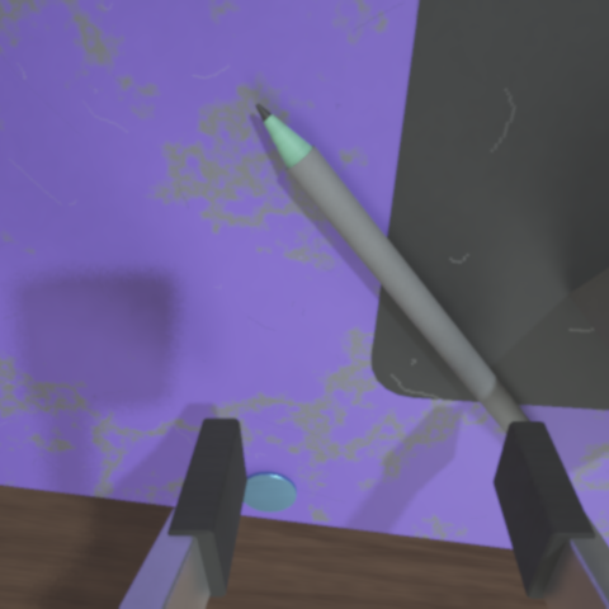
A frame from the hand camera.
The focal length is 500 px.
the coin located at (269, 491) L/R of the fingertips - left
the pen located at (390, 268) distance from fingertips - 5 cm
the spot at (303, 103) left/right of gripper - left
the spot at (484, 42) distance from fingertips - 10 cm
side shift to align with the spot at (235, 155) - left by 3 cm
